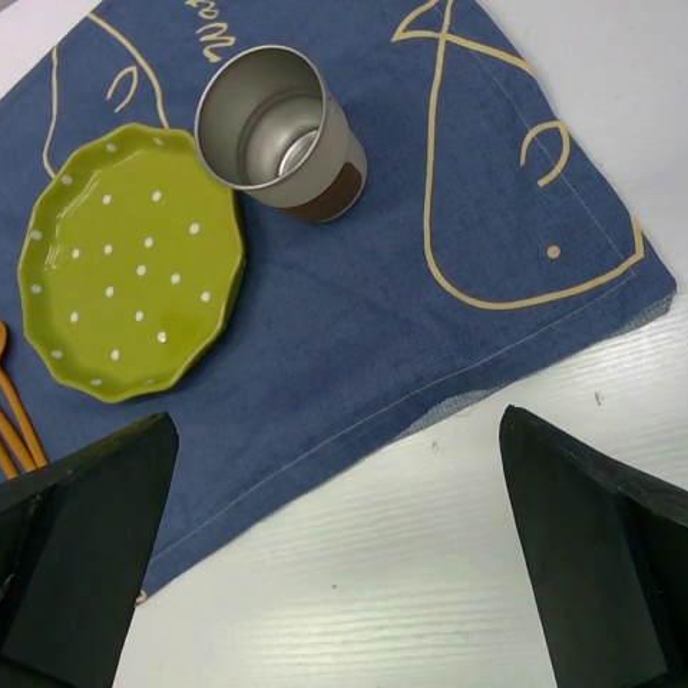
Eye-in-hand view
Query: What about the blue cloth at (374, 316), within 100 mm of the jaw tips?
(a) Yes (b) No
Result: (b) No
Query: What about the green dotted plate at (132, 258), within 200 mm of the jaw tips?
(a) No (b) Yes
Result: (a) No
